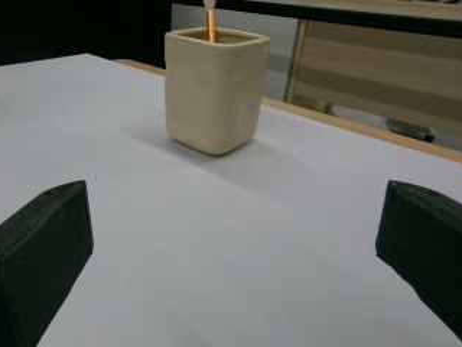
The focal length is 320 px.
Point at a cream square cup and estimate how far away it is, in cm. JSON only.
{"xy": [215, 71], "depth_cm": 26.3}
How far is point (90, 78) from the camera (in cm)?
52.8
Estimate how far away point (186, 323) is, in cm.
16.1
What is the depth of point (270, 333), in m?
0.158
